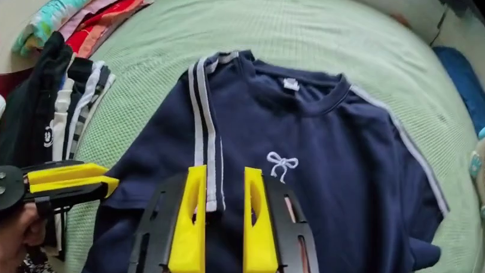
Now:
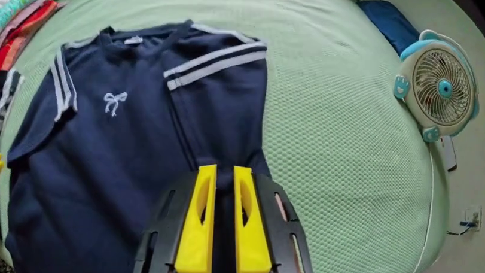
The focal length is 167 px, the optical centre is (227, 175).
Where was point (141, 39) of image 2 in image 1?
[297, 85]
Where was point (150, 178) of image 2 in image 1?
[327, 266]
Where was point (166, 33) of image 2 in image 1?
[323, 86]
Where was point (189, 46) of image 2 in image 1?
[356, 117]
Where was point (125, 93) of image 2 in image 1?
[296, 159]
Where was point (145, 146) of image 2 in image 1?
[325, 234]
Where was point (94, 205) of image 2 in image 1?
out of view
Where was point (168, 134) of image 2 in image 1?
[347, 224]
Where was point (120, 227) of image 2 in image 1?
out of view
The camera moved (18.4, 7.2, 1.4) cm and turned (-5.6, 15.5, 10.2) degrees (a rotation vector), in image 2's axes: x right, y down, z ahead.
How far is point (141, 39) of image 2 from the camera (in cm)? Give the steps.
Same point in image 1: (297, 85)
Lens distortion: too large to triangulate
Depth by eye ≈ 23.3 cm
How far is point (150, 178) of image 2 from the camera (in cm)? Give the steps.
Same point in image 1: (327, 266)
Lens distortion: too large to triangulate
Depth by eye ≈ 19.2 cm
